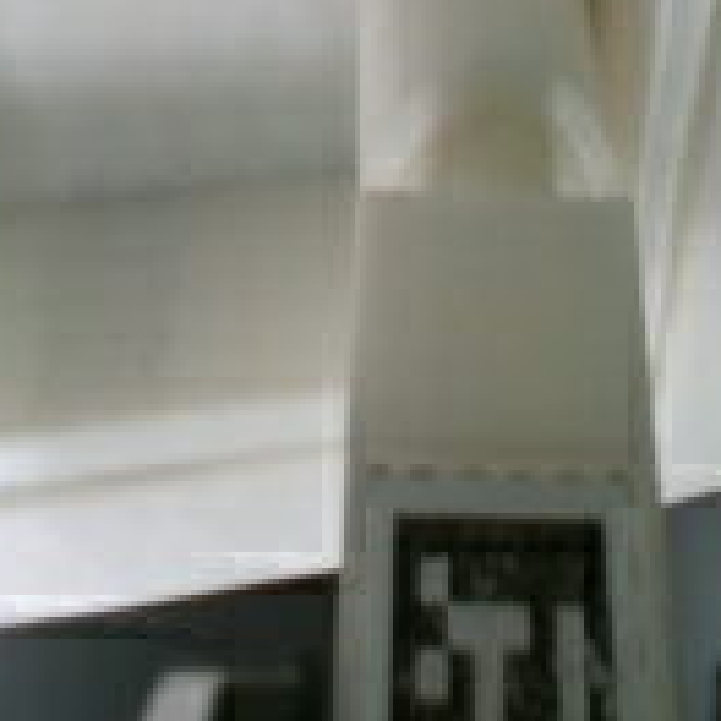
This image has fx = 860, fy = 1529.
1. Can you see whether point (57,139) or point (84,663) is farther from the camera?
point (84,663)
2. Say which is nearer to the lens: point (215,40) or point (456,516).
point (456,516)
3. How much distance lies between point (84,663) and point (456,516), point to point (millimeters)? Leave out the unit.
172
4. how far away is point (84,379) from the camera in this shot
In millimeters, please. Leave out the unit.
131
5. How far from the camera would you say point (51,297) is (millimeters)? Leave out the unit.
137
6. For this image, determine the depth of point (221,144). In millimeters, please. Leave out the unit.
138
